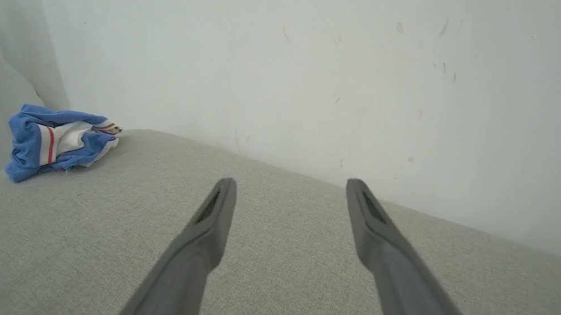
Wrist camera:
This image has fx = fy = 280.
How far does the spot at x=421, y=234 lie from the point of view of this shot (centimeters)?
approx. 37.3 cm
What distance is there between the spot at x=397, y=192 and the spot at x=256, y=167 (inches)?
approx. 11.0 in
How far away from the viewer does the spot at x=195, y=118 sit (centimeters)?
approx. 73.2 cm
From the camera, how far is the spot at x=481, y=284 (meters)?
approx. 0.296 m
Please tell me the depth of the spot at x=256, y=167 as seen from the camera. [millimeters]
approx. 518 mm
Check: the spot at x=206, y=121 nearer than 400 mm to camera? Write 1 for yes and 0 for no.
0
